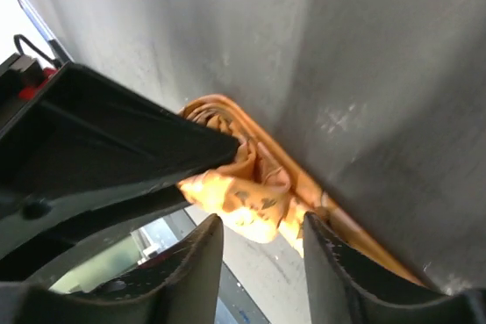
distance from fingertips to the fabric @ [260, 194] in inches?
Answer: About 0.6 in.
